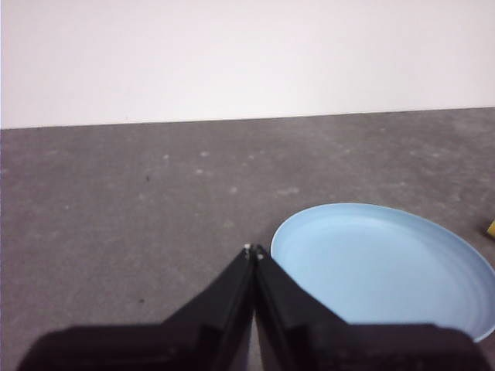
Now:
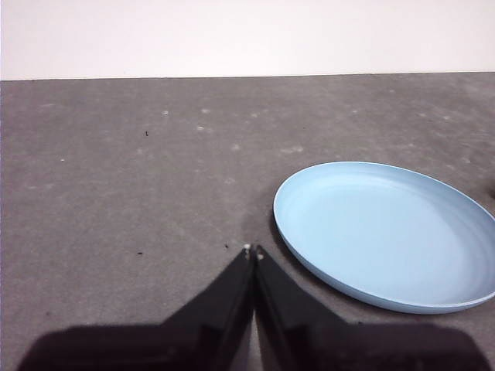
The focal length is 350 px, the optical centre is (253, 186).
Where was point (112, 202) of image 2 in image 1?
[115, 249]
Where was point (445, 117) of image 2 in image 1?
[435, 155]
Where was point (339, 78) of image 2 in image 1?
[332, 118]
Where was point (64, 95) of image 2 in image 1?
[68, 142]
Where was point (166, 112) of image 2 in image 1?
[167, 156]
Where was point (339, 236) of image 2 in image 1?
[335, 279]
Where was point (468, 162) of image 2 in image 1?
[458, 200]
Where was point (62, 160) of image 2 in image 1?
[66, 207]
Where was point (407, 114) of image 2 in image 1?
[398, 152]
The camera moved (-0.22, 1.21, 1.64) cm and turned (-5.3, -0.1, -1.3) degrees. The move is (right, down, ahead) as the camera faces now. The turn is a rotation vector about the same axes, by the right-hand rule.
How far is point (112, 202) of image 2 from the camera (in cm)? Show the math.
In image 1: (115, 249)
Lens distortion: small
Without the rotation = (115, 249) rotated by (5.3, 0.1, 1.3) degrees = (116, 213)
Parallax in y = 213 - 202 = 11 px
Pixels from centre = 213 - 186 = 27 px
Depth = (focal length · move down - pixels from centre · move ahead) / parallax = (350 · 1.21 - 27 · 1.64) / 11 = (423.5 - 44.28) / 11 = 379.22 / 11 = 34.5 cm
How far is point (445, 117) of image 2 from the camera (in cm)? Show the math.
In image 1: (435, 155)
Lens distortion: small
Without the rotation = (435, 155) rotated by (5.3, 0.1, 1.3) degrees = (439, 126)
Parallax in y = 126 - 117 = 9 px, too small to triangulate
Estimated depth ≈ 60.9 cm
